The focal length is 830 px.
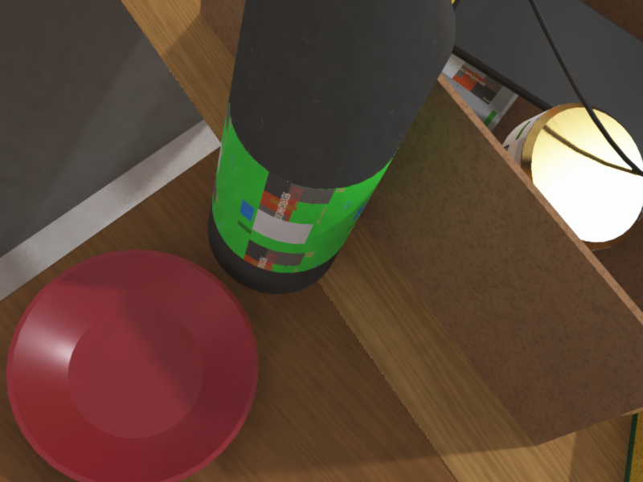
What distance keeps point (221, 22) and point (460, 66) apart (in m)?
0.176

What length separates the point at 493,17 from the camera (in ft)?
1.642

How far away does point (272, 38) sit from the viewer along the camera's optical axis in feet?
1.051

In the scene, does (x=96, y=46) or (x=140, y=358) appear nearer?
(x=140, y=358)

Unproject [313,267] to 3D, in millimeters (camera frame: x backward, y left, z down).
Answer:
(-502, 5, 16)

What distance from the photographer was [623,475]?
532 mm

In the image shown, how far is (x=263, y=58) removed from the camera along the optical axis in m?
0.328

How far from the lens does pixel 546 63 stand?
0.505 m

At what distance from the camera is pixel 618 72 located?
1.698ft

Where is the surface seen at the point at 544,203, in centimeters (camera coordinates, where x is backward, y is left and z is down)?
(-39.7, -10.7, -1.8)

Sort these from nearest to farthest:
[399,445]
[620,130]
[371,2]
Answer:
1. [371,2]
2. [620,130]
3. [399,445]

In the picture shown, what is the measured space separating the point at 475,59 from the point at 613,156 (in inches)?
3.86

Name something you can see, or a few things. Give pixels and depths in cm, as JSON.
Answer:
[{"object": "can", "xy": [582, 171], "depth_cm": 46.4}, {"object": "plate", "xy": [132, 369], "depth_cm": 49.5}]

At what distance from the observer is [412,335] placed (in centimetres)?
54.1

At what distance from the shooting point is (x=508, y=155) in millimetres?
403

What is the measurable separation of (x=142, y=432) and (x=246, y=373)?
0.225ft

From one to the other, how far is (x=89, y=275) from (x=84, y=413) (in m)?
0.081

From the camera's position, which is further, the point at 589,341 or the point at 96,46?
the point at 96,46
